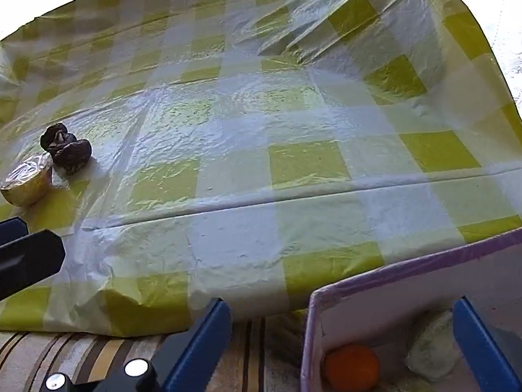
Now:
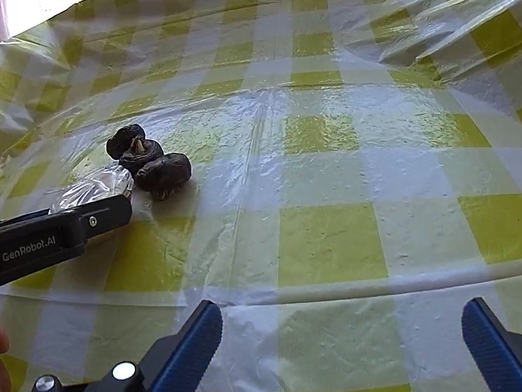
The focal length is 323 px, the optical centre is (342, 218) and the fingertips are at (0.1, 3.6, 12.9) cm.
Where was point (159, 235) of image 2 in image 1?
[67, 194]
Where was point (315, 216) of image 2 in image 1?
[161, 169]
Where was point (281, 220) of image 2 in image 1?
[139, 174]
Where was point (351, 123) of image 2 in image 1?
[210, 105]
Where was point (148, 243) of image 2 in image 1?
[60, 200]
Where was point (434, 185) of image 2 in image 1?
[254, 140]
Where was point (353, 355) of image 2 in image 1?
[157, 252]
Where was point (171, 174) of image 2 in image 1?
[75, 152]
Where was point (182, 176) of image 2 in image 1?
[83, 154]
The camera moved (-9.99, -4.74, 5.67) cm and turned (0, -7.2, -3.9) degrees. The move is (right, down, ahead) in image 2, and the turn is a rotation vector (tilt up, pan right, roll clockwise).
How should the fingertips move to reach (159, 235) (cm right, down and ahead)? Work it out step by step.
In image 1: (67, 194)
Lens distortion: too large to triangulate
Estimated depth ≈ 18.2 cm
Right of the camera ≈ -11.7 cm
Down from the camera ≈ 1.1 cm
From the fingertips = (right, down, depth) - fingertips = (-11.7, 1.1, 18.2) - (0.1, 3.6, 12.9) = (-11.8, -2.5, 5.3) cm
Would the fingertips close on that exact spot? no
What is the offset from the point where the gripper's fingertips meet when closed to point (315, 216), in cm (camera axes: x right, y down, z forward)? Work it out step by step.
In image 1: (161, 169)
Lens distortion: too large to triangulate
Estimated depth ≈ 19.4 cm
Right of the camera = (x - centre x) · depth / focal length = (315 - 342) · 19.4 / 323 = -1.6 cm
Down from the camera = (y - centre y) · depth / focal length = (216 - 218) · 19.4 / 323 = -0.1 cm
From the fingertips = (right, down, depth) - fingertips = (-1.6, -0.1, 19.4) - (0.1, 3.6, 12.9) = (-1.7, -3.7, 6.5) cm
Would the fingertips close on that exact spot? no
